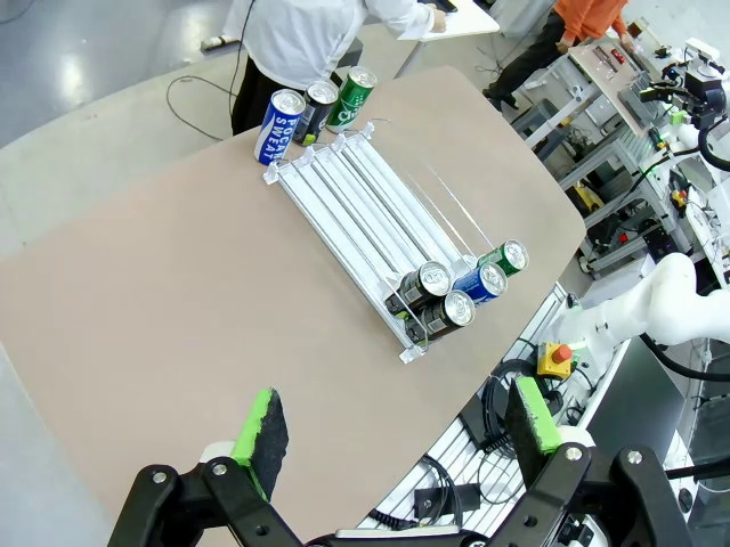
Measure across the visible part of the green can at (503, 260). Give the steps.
Actual size: about 4.7 cm
Endpoints: (496, 248), (512, 274)
Apparent size = sqrt((512 - 496)^2 + (274 - 248)^2) = 31 px
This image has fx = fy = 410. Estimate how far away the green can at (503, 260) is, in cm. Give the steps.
Distance = focal length * actual size / apparent size = 410 * 4.7 / 31 = 62.2 cm
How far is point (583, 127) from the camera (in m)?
2.991
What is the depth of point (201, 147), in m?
1.614
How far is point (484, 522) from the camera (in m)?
0.730
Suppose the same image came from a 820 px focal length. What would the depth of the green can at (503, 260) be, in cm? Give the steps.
Distance = focal length * actual size / apparent size = 820 * 4.7 / 31 = 124.3 cm
